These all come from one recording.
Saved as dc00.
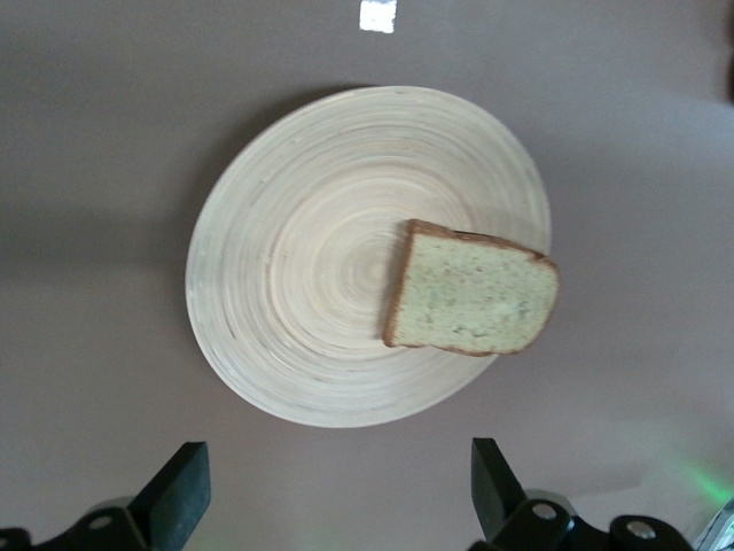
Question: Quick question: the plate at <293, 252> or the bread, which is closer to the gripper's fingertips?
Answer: the plate

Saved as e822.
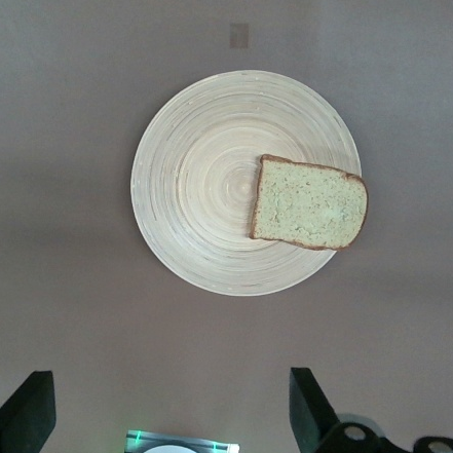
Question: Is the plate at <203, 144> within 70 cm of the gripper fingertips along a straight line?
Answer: yes

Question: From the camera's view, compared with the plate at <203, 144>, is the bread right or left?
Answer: right

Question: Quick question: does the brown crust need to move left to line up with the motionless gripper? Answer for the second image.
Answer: yes

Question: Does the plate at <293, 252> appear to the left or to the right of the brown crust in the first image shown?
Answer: left

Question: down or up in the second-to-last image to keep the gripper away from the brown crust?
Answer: down

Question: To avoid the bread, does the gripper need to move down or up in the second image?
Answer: down

